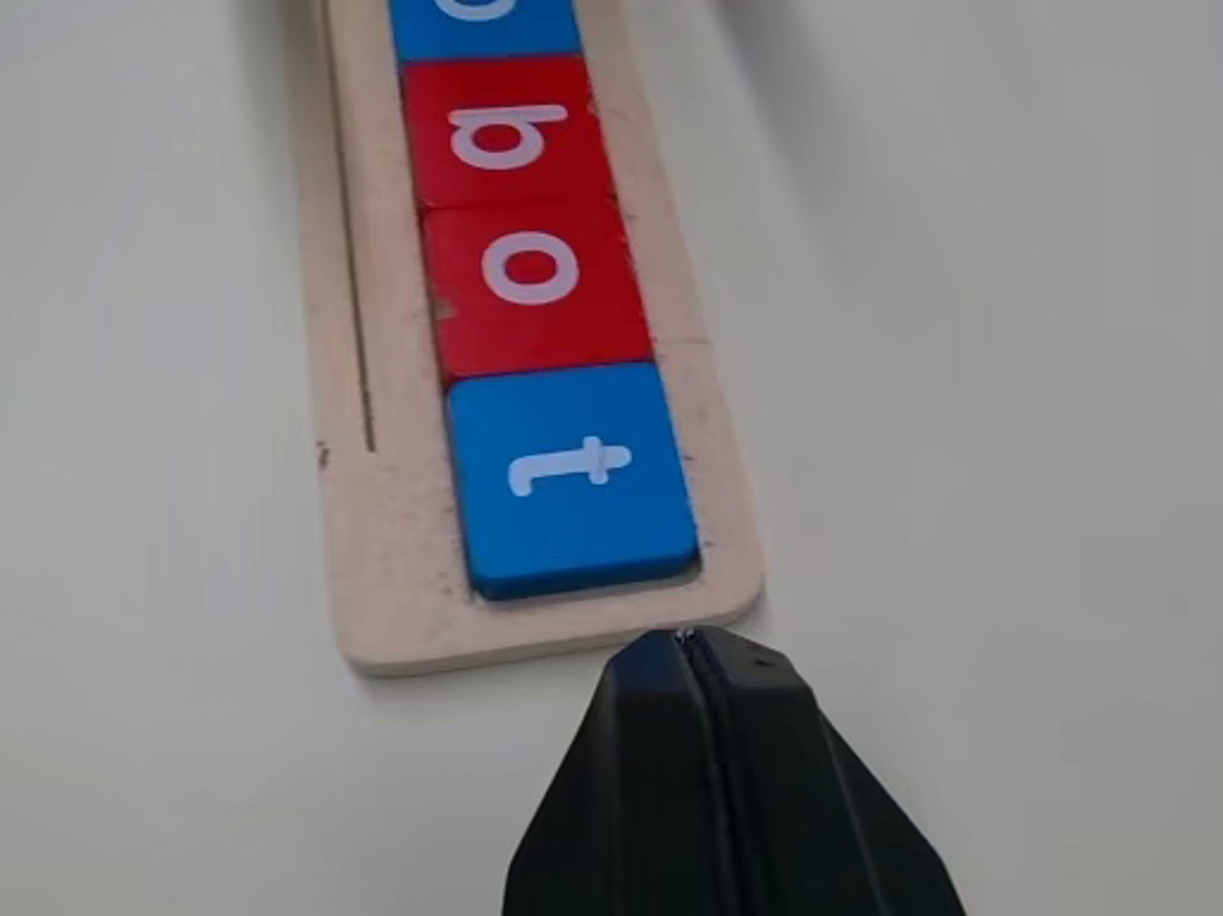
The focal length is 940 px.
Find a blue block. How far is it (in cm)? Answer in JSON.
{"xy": [568, 466], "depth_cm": 14.0}
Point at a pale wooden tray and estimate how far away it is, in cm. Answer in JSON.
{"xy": [408, 614], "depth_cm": 13.4}
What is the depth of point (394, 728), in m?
0.136
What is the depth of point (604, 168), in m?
0.157
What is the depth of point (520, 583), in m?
0.134
